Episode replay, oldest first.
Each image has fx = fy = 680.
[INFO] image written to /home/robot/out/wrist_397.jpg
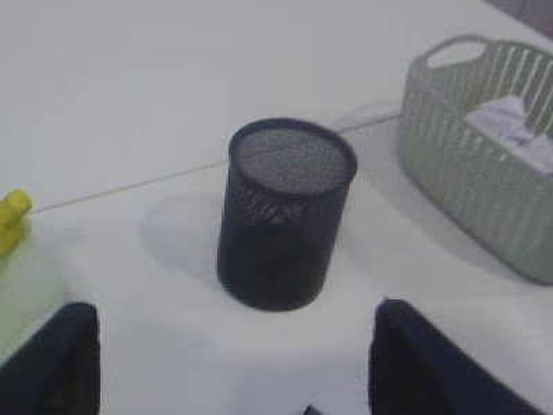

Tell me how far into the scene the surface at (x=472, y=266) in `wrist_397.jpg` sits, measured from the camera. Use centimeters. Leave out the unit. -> 53.4
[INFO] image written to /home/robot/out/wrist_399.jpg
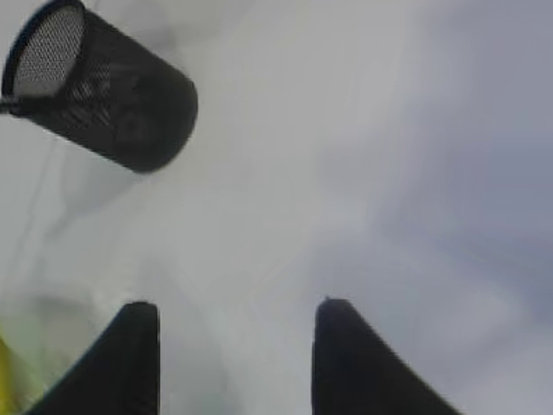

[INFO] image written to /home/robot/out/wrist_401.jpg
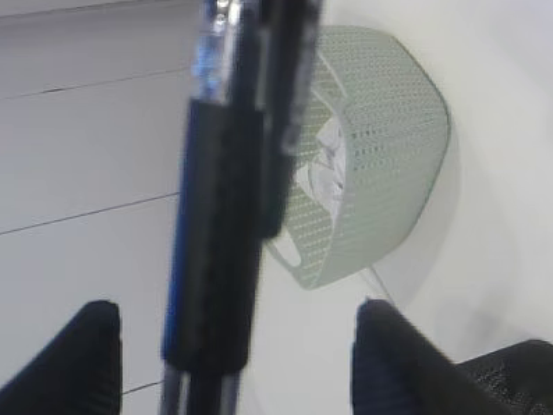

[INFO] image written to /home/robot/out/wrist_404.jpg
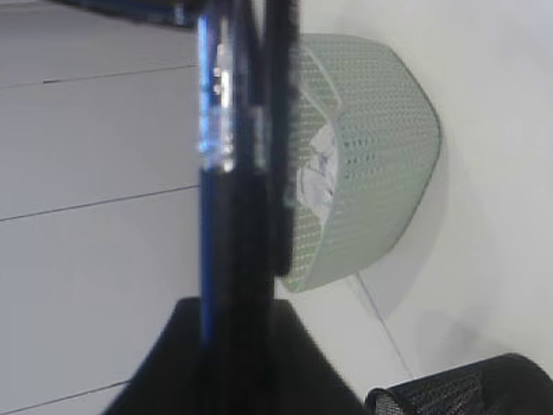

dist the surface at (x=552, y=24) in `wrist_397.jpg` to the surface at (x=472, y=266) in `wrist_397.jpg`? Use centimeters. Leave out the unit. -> 138.3
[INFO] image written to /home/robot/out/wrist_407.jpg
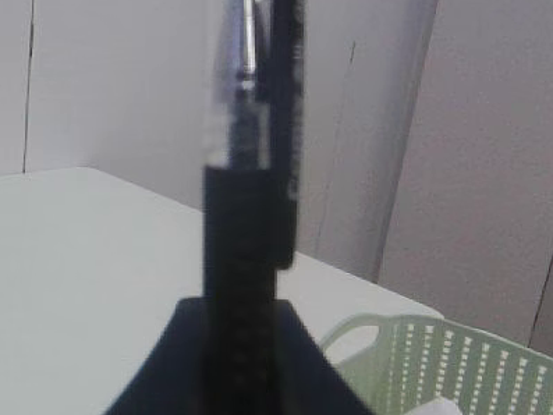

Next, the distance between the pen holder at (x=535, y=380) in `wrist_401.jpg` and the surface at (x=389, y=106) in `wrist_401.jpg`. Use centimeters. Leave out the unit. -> 19.6
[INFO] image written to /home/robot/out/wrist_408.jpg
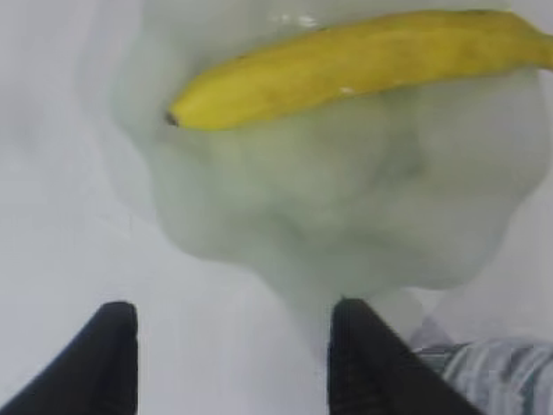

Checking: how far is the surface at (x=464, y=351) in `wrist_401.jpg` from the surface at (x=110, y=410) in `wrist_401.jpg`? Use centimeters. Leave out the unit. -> 49.0
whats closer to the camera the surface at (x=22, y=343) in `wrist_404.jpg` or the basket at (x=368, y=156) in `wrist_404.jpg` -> basket at (x=368, y=156) in `wrist_404.jpg`
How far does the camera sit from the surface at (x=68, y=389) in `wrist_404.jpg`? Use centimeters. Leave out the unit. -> 112.9
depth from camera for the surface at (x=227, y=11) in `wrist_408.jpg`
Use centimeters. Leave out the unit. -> 38.0
